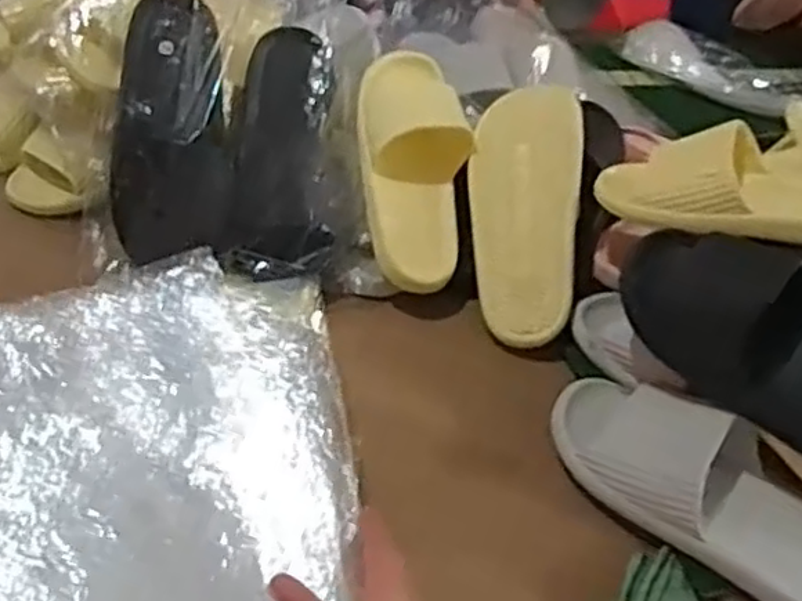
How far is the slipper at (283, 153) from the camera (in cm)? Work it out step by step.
Edge pixels: (299, 27), (271, 280)
Physical size parallel to the image plane ~ 24.7 cm
Size in the image = sqrt((299 - 271)**2 + (280 - 27)**2) = 255 px
Focal length ~ 810 px
Depth = focal length * physical size / size in the image = 810 * 24.7 / 255 = 78.5 cm
